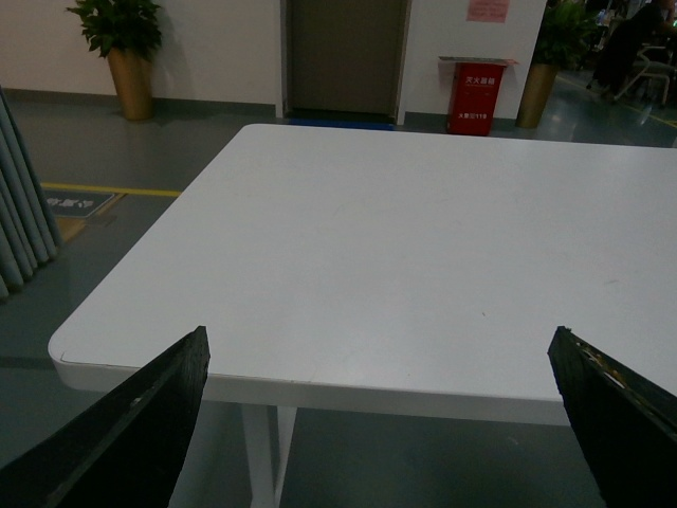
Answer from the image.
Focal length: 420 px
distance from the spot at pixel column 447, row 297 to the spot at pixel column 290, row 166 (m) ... 0.354
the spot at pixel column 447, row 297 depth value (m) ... 0.353
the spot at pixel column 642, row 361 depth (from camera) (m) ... 0.299
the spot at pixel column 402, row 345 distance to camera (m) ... 0.299
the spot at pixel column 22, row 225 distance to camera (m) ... 1.532
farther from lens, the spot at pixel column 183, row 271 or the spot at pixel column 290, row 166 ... spot at pixel column 290, row 166
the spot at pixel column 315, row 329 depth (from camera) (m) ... 0.310
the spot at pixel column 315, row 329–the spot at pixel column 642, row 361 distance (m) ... 0.235
